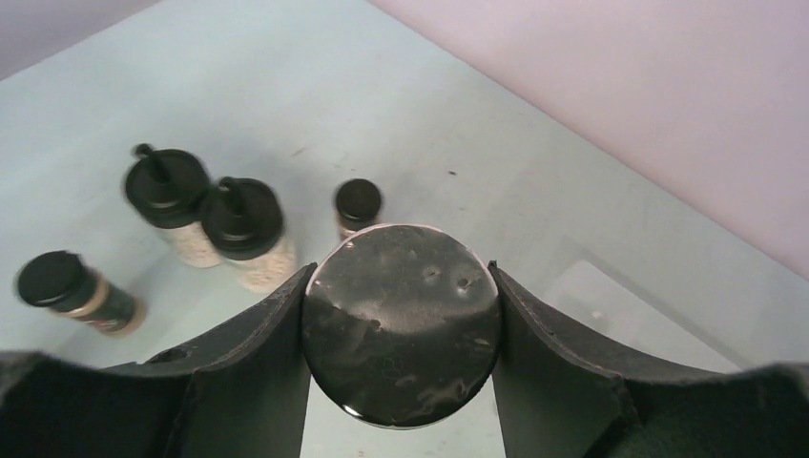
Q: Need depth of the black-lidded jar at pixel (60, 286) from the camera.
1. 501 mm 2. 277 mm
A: 2
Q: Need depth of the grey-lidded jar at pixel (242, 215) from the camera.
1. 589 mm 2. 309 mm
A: 2
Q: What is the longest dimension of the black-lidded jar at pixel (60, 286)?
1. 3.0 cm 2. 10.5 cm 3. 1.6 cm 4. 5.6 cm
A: 2
